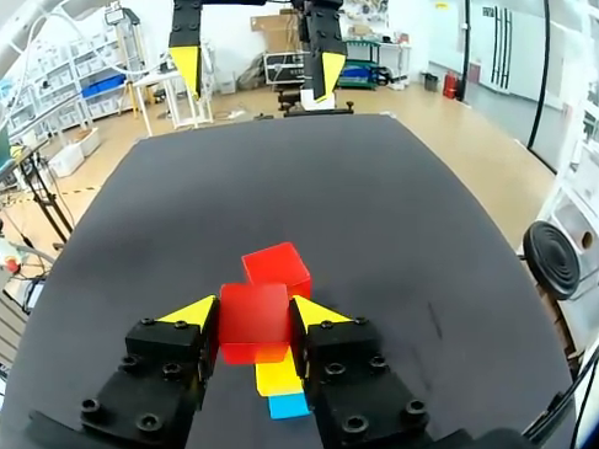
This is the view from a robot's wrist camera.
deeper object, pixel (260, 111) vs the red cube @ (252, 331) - pixel (260, 111)
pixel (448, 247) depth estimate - 0.30m
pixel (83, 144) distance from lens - 2.15m
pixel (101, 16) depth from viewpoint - 2.18m
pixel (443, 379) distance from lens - 0.18m
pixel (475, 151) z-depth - 2.12m
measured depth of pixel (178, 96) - 3.30m
